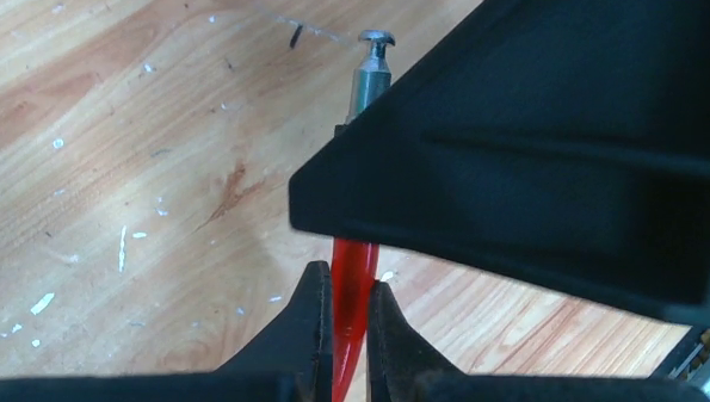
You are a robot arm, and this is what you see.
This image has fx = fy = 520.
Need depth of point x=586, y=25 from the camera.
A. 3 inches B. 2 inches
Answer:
A
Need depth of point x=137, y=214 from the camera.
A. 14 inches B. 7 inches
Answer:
B
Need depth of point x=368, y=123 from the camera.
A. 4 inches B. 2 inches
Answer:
A
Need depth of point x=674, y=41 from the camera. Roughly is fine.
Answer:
3 inches
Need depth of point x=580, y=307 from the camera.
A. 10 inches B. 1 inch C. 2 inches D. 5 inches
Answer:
A
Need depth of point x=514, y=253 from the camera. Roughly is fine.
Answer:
4 inches
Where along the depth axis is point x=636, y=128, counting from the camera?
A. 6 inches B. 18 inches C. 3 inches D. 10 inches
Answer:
C
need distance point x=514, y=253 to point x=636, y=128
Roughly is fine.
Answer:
1 inch
